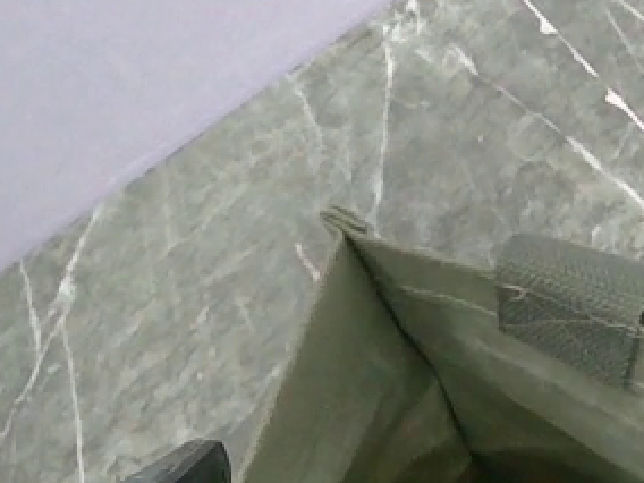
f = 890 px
Work out how far the spot at (148,420) is from the spot at (41,282). In centimetres, please. A rough figure will do. Leave out the unit.
13
Camera-to-spot at (461,146) range, in centimetres? A rough figure will do. Leave out the unit.
58
Which sits further from the lens, the spot at (531,193) or the spot at (506,302)?
spot at (531,193)
If you measured straight from the spot at (461,146) to the spot at (10,373) with a ruler, what would you get, in centimetres? A rough figure will do. Leave out the unit.
33
what is distance of the spot at (41,282) to the camera
In centimetres, please. A rough figure will do. Leave out the unit.
64
Estimate the distance between the camera and the spot at (148,116). In centimetres, please. A rough figure will do. Leave out the unit.
62
